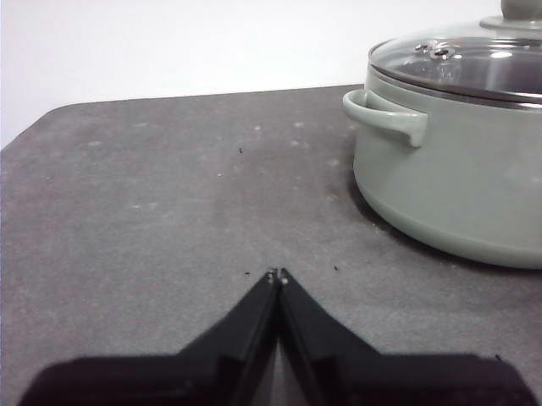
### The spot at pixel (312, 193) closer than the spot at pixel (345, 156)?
yes

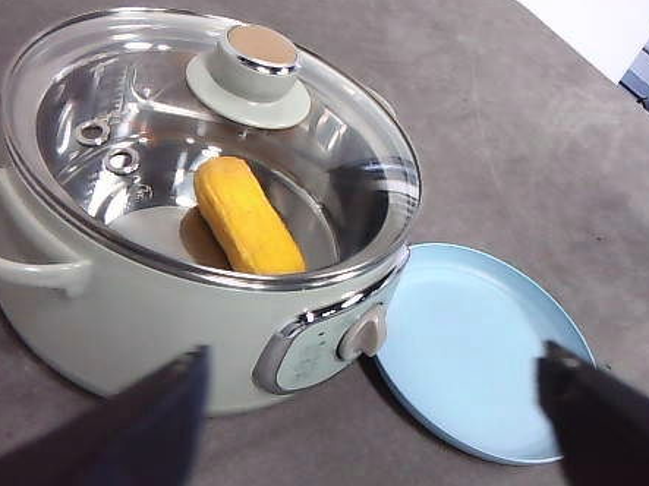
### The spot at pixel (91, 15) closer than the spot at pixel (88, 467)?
no

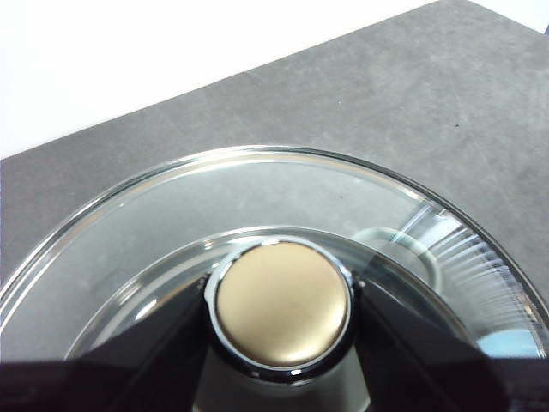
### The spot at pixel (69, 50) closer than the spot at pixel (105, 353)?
no

